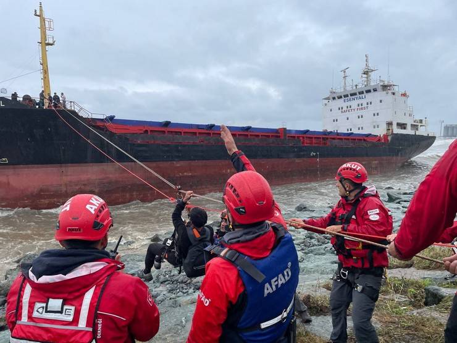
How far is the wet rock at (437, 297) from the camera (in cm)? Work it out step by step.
Edge pixels: (424, 294), (454, 294)
Physical size ≈ 33.9 cm
Size in pixels = 454 - 424 = 30 px
Focal length ≈ 300 px
Depth = focal length · physical size / size in pixels = 300 · 33.9 / 30 = 339.0 cm
